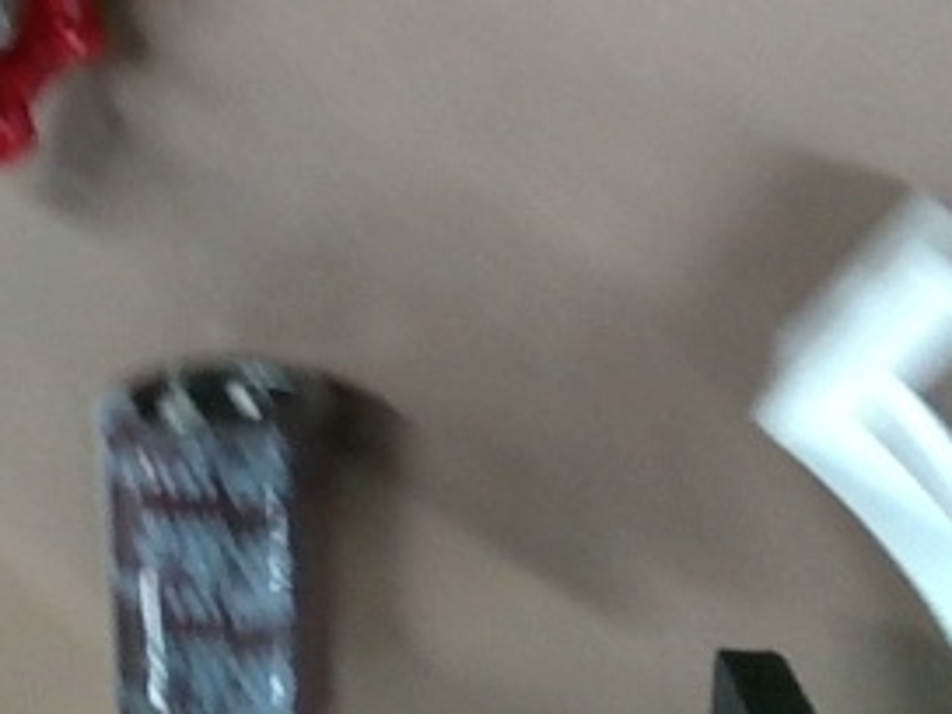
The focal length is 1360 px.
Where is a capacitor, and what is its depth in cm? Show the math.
Location: (215, 565)
Opposite edges: (106, 565), (327, 565)
Size in the image = 327 - 106 = 221 px
Real size ≈ 2.9 cm
Depth = focal length * real size / size in the image = 1360 * 2.9 / 221 = 17.8 cm
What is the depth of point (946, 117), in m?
0.152
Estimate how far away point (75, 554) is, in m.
0.206
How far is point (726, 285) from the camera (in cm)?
16.5
